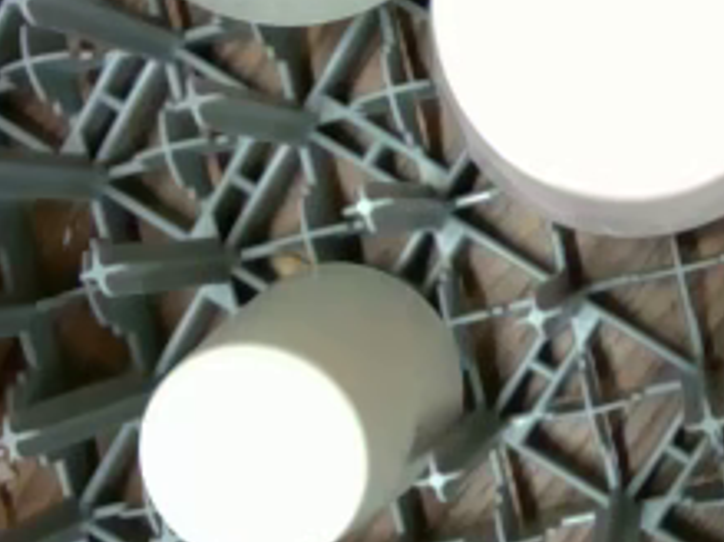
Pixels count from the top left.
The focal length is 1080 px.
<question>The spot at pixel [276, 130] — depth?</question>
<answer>~35.6 cm</answer>
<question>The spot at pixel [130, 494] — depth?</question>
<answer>~39.9 cm</answer>
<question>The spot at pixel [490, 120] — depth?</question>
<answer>~27.0 cm</answer>
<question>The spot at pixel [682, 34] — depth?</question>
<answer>~25.3 cm</answer>
